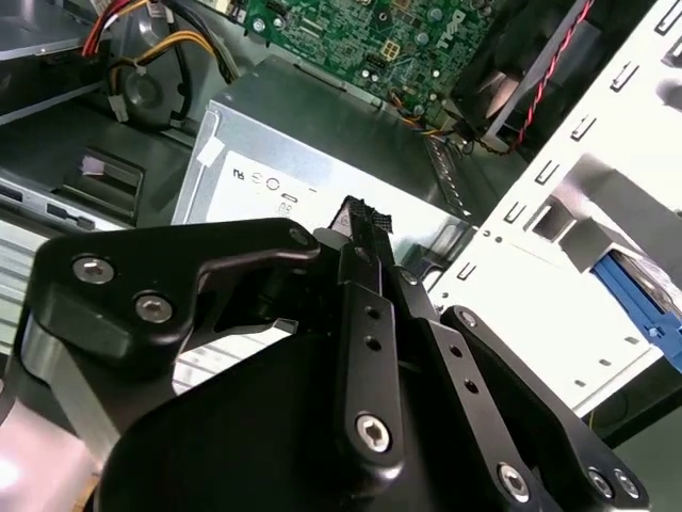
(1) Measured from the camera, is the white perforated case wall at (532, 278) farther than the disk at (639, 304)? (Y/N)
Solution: Y.
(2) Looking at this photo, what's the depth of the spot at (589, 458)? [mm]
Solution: 82 mm.
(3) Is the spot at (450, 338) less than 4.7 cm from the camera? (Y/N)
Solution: N.
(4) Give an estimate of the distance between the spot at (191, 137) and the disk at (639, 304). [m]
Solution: 0.372 m.
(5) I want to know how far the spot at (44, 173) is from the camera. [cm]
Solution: 23.7 cm.
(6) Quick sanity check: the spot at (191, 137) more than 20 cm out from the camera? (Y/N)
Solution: Y.
